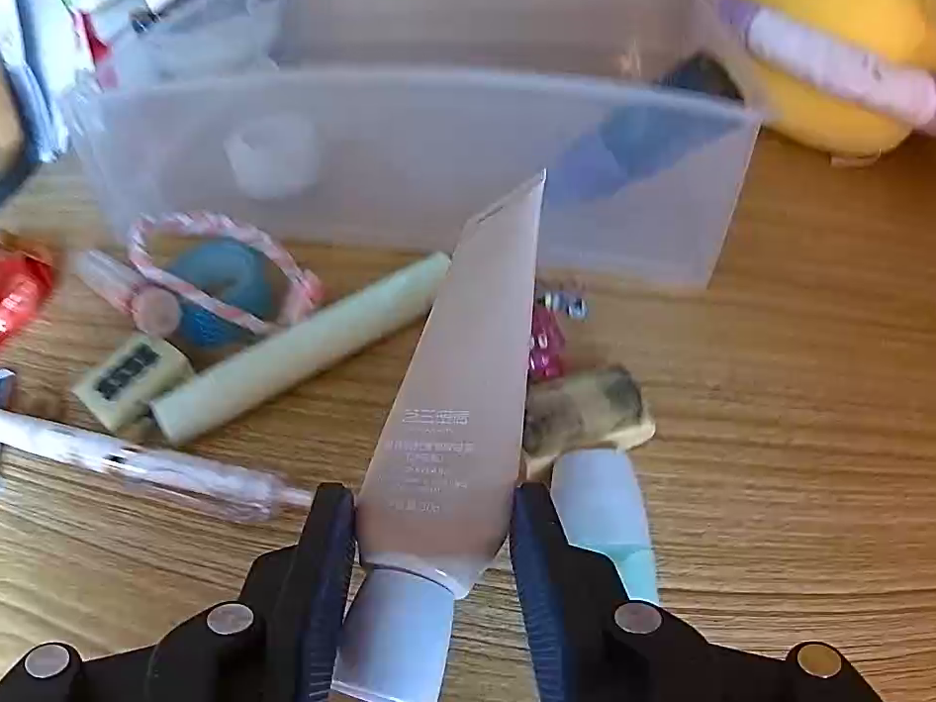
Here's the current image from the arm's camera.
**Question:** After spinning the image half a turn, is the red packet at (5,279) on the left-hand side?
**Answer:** no

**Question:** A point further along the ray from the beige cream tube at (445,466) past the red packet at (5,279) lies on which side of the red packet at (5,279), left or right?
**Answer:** left

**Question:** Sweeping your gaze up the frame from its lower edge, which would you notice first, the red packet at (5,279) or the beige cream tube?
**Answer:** the beige cream tube

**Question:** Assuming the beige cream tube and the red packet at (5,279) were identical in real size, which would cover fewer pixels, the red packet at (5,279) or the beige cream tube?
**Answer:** the red packet

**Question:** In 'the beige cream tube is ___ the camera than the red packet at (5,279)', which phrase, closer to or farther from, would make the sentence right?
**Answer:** closer to

